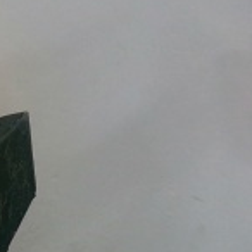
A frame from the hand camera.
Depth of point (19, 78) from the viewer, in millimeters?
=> 225
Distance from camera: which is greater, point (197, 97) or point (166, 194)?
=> point (197, 97)
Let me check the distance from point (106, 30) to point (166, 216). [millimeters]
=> 127
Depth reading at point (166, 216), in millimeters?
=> 195
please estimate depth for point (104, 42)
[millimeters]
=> 243
